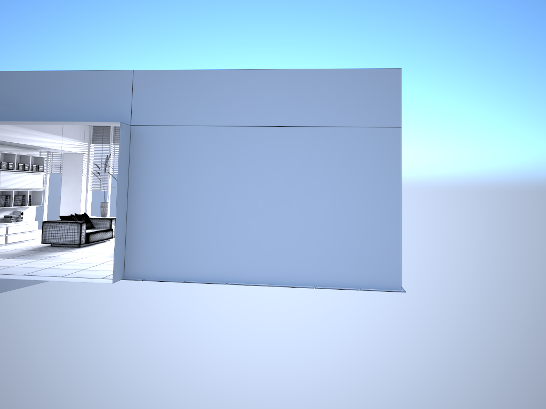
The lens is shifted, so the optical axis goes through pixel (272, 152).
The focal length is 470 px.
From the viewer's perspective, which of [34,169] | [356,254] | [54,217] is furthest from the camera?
[54,217]

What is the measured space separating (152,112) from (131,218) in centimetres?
157

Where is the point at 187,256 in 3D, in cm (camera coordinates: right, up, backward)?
(-122, -149, -669)

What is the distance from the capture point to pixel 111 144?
13.4 meters

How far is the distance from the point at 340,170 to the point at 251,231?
1.51 meters

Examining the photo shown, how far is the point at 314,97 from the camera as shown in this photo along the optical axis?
6.68m

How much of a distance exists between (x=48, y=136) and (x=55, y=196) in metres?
9.61

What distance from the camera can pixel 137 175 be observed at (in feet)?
22.5

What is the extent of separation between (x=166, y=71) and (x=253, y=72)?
4.27 feet

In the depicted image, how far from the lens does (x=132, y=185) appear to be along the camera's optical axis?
686 cm

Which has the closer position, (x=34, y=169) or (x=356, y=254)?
(x=356, y=254)

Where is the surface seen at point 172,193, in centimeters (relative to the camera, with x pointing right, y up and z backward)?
(-145, -59, -679)

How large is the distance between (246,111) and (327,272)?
2.53 meters

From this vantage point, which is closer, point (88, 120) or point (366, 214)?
point (366, 214)

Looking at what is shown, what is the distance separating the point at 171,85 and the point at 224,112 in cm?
89

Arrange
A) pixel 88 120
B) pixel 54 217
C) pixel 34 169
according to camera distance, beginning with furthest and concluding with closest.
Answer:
pixel 54 217 > pixel 34 169 > pixel 88 120

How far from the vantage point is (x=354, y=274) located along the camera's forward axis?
6416mm

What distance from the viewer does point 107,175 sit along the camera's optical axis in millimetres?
13492

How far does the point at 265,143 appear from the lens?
6.70 metres

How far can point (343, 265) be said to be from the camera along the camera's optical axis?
21.1ft

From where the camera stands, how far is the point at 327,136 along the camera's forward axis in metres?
6.61

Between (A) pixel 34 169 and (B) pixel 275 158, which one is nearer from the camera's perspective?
(B) pixel 275 158

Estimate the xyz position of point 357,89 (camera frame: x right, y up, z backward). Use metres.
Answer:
(1.19, 0.89, -6.62)
